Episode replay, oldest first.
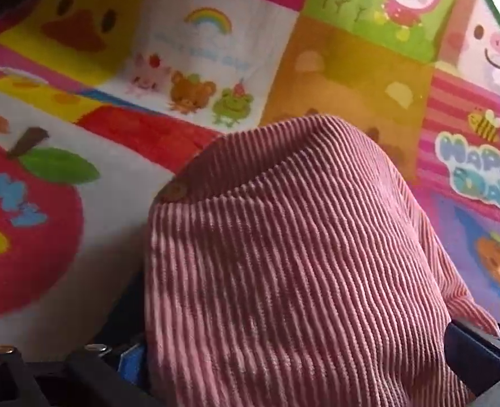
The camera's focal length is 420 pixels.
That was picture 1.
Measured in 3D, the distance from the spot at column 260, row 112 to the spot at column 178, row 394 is 42cm.
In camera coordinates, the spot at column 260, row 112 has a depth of 49cm.
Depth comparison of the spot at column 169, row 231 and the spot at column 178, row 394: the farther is the spot at column 169, row 231.
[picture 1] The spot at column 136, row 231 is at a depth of 21cm.
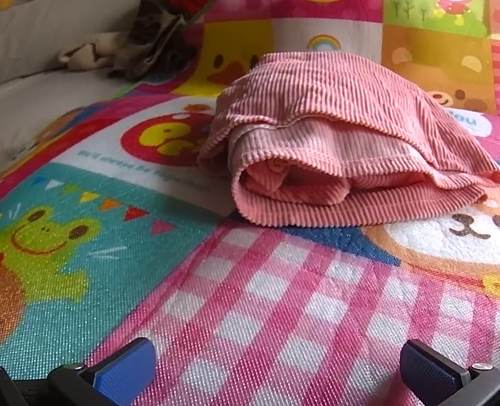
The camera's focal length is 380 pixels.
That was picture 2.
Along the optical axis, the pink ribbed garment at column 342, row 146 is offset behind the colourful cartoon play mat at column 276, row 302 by 6cm.
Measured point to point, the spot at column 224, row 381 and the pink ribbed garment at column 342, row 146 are 16cm apart.
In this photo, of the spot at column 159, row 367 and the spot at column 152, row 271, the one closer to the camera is the spot at column 159, row 367.
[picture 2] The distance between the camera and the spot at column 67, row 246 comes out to 21cm.
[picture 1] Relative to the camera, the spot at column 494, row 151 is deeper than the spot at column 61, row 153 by 25cm.
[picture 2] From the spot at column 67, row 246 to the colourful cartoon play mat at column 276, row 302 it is 13cm.
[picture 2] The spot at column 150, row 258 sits 20cm from the camera.
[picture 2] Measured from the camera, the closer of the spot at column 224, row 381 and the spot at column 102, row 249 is the spot at column 224, row 381.
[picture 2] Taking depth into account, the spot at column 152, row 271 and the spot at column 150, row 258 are 1cm apart.
